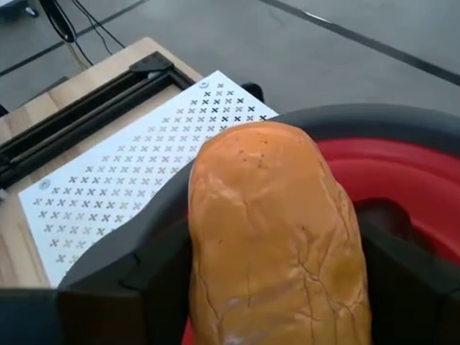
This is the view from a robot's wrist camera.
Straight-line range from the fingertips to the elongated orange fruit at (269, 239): 33 millimeters.
